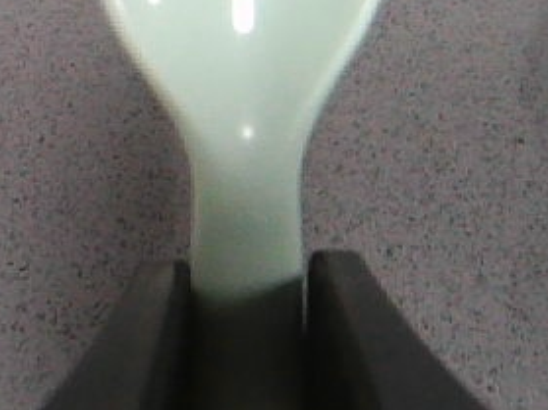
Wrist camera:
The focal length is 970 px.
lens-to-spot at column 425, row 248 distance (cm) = 48
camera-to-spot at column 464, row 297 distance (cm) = 47
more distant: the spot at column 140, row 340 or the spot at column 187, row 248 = spot at column 187, row 248
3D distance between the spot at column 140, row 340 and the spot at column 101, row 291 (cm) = 37
